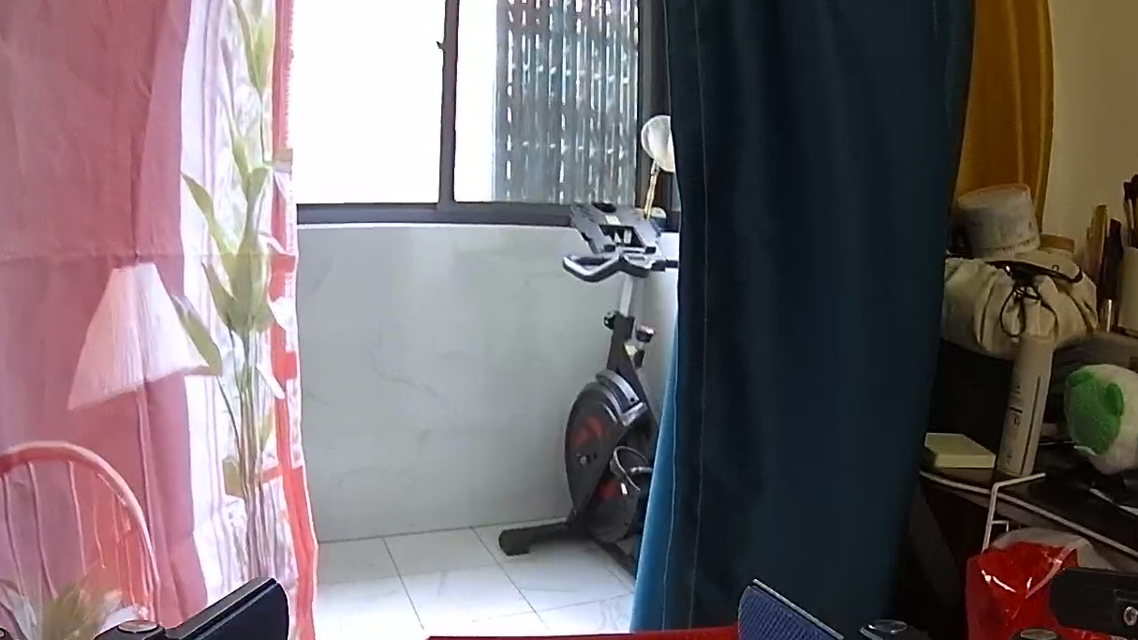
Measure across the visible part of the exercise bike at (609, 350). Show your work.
Real span ≈ 104.3 cm
Edge pixels: (568, 537), (641, 210)
Span in pixels = √((641 - 568)² + (537 - 210)²) = 335 px
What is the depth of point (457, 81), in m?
2.126
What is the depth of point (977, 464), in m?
0.644
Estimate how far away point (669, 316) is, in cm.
188.9
